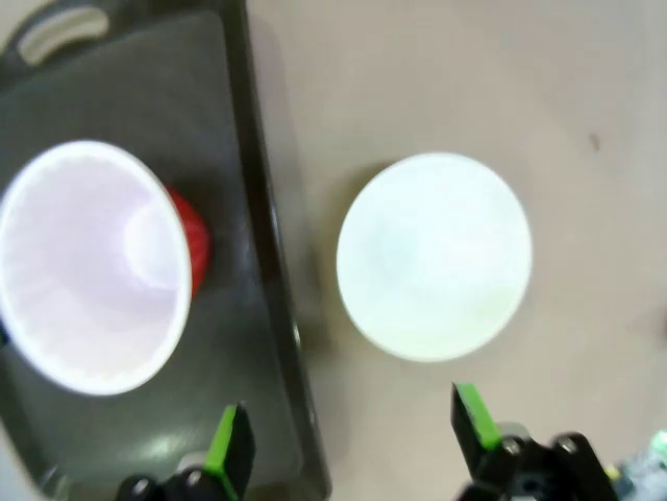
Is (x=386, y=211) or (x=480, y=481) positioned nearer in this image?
(x=480, y=481)

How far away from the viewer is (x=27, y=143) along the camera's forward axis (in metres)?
0.190

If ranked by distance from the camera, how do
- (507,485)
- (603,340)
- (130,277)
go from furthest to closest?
(603,340)
(130,277)
(507,485)

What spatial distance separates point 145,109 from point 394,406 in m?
0.268

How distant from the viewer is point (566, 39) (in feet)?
0.845

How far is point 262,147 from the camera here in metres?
0.214

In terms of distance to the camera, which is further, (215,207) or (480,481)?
(215,207)

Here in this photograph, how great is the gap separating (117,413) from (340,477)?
7.03 inches

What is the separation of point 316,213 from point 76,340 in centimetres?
15.8

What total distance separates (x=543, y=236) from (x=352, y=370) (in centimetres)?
18.7

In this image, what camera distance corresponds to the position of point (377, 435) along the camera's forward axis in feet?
0.884

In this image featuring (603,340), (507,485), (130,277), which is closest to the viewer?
(507,485)

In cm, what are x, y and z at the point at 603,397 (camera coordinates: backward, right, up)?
(-32.3, 31.4, -15.6)

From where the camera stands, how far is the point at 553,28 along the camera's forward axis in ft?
0.832

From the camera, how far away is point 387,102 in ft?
0.779

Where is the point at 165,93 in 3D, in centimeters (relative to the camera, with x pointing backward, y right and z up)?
(-20.1, -9.8, 10.0)

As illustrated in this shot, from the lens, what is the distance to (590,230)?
11.21 inches

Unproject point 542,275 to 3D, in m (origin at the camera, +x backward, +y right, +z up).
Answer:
(-0.278, 0.180, -0.014)

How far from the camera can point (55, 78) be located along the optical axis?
18.5 cm

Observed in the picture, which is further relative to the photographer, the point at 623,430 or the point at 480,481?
the point at 623,430

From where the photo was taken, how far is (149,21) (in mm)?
186

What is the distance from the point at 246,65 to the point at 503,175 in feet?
0.651

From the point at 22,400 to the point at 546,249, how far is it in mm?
447
